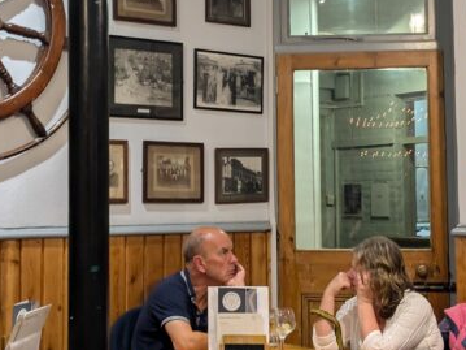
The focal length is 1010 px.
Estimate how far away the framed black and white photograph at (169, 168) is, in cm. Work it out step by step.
Edges: (173, 141), (173, 204)
Real size ≈ 30.1 cm
Apparent size = 204 - 141 = 63 px
Depth = focal length * real size / apparent size = 1010 * 30.1 / 63 = 482.6 cm
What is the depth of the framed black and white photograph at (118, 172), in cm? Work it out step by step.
Edges: (118, 140), (118, 204)
Real size ≈ 30.3 cm
Apparent size = 204 - 140 = 64 px
Depth = focal length * real size / apparent size = 1010 * 30.3 / 64 = 478.2 cm
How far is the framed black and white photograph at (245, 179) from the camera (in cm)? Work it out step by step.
Edges: (241, 148), (241, 204)
Real size ≈ 28.5 cm
Apparent size = 204 - 148 = 56 px
Depth = focal length * real size / apparent size = 1010 * 28.5 / 56 = 514.0 cm
